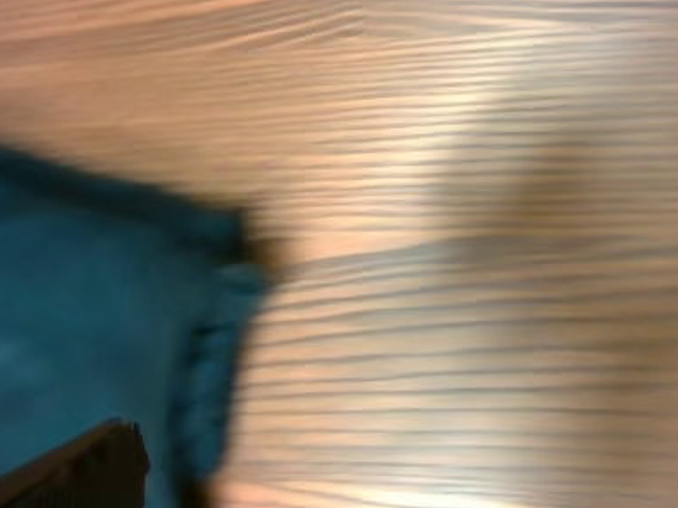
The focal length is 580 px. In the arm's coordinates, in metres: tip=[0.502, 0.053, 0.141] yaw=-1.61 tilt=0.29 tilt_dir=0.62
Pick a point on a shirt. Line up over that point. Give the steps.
Shirt: pixel (27, 350)
Where the gripper would land: (479, 255)
Gap right in the picture ≈ -0.194 m
Gap up in the picture ≈ -0.047 m
Picture right, in the arm's axes = (cos(yaw), sin(yaw)) = (cos(-1.61), sin(-1.61)) = (-0.039, -0.999)
Picture up, in the arm's axes = (-sin(yaw), cos(yaw)) = (0.999, -0.039)
Move = gap right · picture right + gap up · picture up = -0.194 · (-0.039, -0.999) + (-0.047) · (0.999, -0.039) = (-0.039, 0.196) m
Goal = tip + move = (0.502, 0.053) + (-0.039, 0.196) = (0.463, 0.249) m
Distance to move = √((-0.039)² + 0.196²) = 0.200 m
Lined up before the move (within 0.02 m)? 0.200 ≥ 0.02, so no
